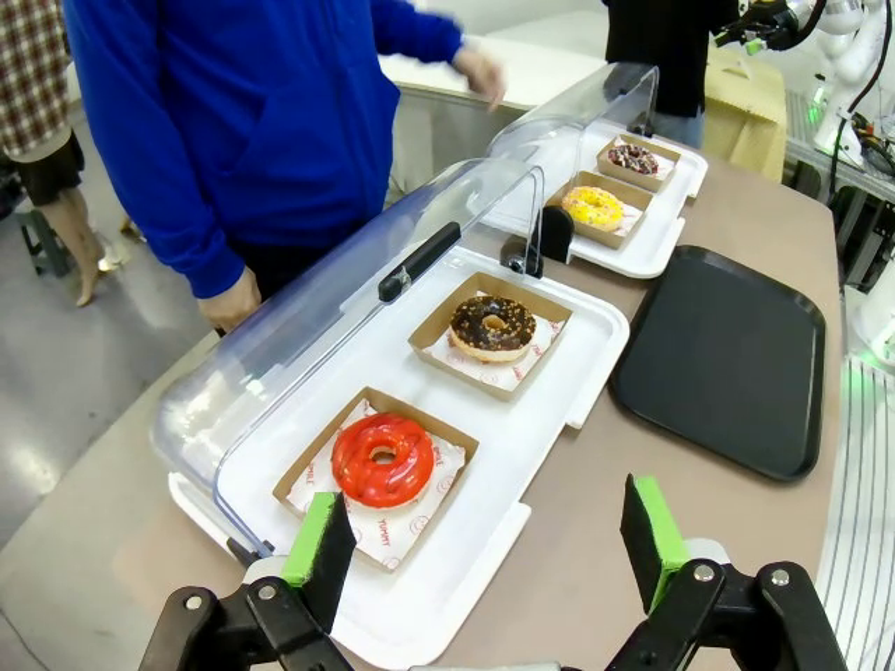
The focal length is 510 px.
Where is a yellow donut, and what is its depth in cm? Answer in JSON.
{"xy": [592, 206], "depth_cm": 71.4}
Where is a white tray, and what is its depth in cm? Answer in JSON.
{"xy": [399, 618], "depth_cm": 37.0}
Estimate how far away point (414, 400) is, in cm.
51.8
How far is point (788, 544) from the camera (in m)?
0.394
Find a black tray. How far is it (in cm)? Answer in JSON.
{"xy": [719, 366], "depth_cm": 54.9}
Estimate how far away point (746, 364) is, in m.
0.551
